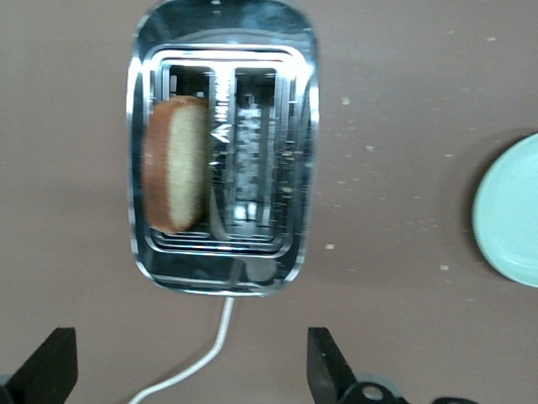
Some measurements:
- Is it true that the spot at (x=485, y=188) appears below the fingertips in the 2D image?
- No.
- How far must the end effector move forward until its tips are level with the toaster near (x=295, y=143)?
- 155 mm from the fingertips.
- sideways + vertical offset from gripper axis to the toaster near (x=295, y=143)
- Roughly 72 mm right and 84 mm up.
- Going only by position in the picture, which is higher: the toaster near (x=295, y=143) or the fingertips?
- The toaster near (x=295, y=143) is higher in the picture.
